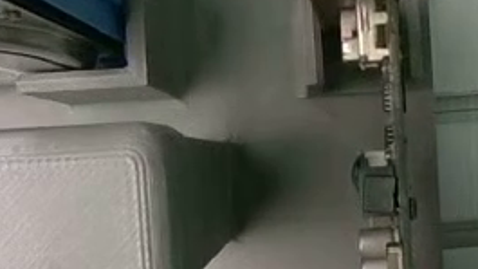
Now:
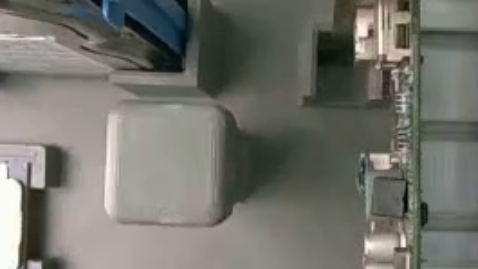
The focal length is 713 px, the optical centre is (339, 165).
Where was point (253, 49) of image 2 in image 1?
[228, 20]
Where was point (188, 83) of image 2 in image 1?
[134, 83]
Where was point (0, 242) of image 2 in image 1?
out of view
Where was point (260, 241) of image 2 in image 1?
out of view
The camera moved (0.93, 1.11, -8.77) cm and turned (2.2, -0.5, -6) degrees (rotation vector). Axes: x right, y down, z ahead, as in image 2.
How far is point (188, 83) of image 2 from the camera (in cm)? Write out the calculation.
In image 1: (134, 83)
Lens distortion: small
With the camera's turn undone = (134, 83) rotated by (-2.2, 0.5, 6) degrees = (150, 90)
Parallax in x = 150 − 188 = -38 px
Pixels from centre = 150 − 339 = -189 px
Depth = (focal length × move right − pixels from centre × move ahead) ÷ parallax = (713 × 0.93 − (-189) × (-8.77)) ÷ (-38) = (663.09 − 1657.53) ÷ (-38) = -994.44 ÷ (-38) = 26.2 cm
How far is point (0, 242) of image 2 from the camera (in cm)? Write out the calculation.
In image 1: out of view, so can't triangulate
Depth ≈ 28.6 cm
